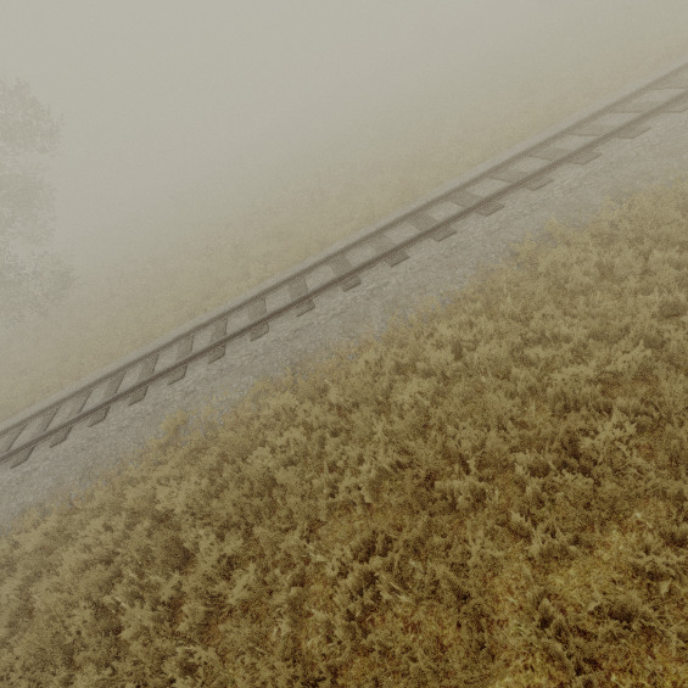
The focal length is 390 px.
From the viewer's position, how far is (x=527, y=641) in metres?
3.53

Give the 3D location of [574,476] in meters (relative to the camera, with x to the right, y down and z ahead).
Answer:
(2.49, 1.44, 4.06)

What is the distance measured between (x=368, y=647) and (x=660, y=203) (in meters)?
8.67

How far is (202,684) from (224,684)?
31cm

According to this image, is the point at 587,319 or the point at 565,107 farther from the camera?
the point at 565,107

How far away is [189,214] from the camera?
2931cm

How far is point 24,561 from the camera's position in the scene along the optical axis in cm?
711

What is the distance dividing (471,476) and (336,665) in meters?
2.48

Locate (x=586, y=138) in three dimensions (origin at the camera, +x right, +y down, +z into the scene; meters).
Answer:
(6.14, -5.19, 9.74)

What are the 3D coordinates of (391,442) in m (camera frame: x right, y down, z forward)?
(0.74, 1.53, 5.97)

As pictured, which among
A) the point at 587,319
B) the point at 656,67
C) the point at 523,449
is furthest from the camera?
the point at 656,67

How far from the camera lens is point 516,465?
4562 millimetres

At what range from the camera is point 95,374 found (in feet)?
41.3

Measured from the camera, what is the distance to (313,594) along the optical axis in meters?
4.77

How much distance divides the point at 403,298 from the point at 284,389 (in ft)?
10.0

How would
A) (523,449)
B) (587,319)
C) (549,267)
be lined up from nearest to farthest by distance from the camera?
(523,449) < (587,319) < (549,267)

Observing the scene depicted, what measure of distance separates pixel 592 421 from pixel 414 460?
7.18ft

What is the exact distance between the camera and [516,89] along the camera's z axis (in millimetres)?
16995

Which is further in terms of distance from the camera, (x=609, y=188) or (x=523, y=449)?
(x=609, y=188)

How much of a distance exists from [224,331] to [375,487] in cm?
628

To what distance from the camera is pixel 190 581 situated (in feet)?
16.5

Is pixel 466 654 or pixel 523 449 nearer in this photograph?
pixel 466 654
